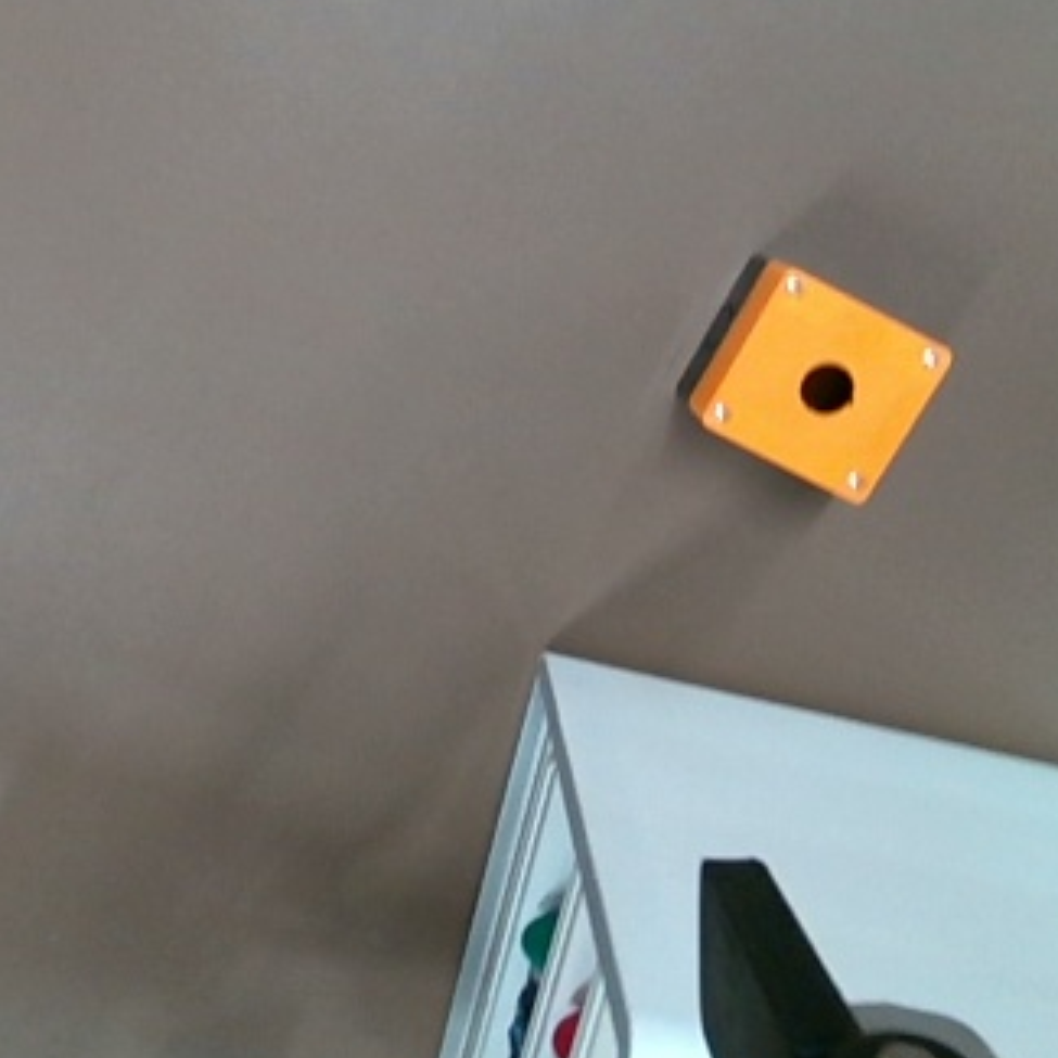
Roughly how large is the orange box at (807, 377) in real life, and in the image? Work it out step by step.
Real size ≈ 8.5 cm
Opposite edges: (723, 333), (910, 432)
Size in the image = √((910 − 723)² + (432 − 333)²) = 212 px
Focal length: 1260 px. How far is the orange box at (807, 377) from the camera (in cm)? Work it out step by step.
Depth = focal length × real size / size in the image = 1260 × 8.5 / 212 = 50.5 cm
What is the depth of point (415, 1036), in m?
0.658
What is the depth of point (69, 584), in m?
0.602
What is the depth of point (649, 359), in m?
0.568
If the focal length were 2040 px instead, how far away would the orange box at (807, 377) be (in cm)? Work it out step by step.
Depth = focal length × real size / size in the image = 2040 × 8.5 / 212 = 81.8 cm
